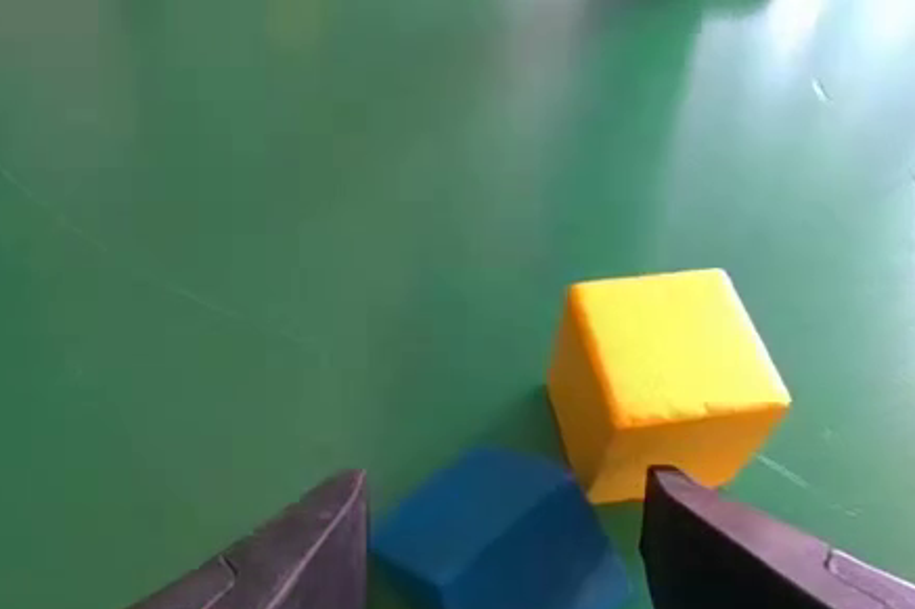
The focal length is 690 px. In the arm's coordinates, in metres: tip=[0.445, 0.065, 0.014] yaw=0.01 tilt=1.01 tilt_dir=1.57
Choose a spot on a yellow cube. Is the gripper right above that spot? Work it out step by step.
Yellow cube: at (668, 373)
Going straight down, the gripper lands at: (519, 493)
Offset right in the picture ≈ 0.022 m
Offset up in the picture ≈ 0.014 m
Picture right, in the arm's axes = (cos(yaw), sin(yaw)) = (cos(0.01), sin(0.01)) = (1.000, 0.010)
Picture up, in the arm's axes = (-sin(yaw), cos(yaw)) = (-0.010, 1.000)
Move = offset right × picture right + offset up × picture up = 0.022 × (1.000, 0.010) + 0.014 × (-0.010, 1.000) = (0.022, 0.014) m
Target = tip + move = (0.445, 0.065) + (0.022, 0.014) = (0.467, 0.079) m
Distance to move = √(0.022² + 0.014²) = 0.026 m
Lined up (within 0.02 m)? 0.026 ≥ 0.02, so no
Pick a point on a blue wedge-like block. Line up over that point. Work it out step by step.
Blue wedge-like block: at (497, 566)
Going straight down, the gripper lands at: (519, 493)
Offset right in the picture ≈ -0.004 m
Offset up in the picture ≈ -0.013 m
Picture right, in the arm's axes = (cos(yaw), sin(yaw)) = (cos(0.01), sin(0.01)) = (1.000, 0.010)
Picture up, in the arm's axes = (-sin(yaw), cos(yaw)) = (-0.010, 1.000)
Move = offset right × picture right + offset up × picture up = -0.004 × (1.000, 0.010) + (-0.013) × (-0.010, 1.000) = (-0.004, -0.013) m
Target = tip + move = (0.445, 0.065) + (-0.004, -0.013) = (0.441, 0.052) m
Distance to move = √((-0.004)² + (-0.013)²) = 0.014 m
Lined up to begin with (within 0.02 m)? 0.014 < 0.02, so yes
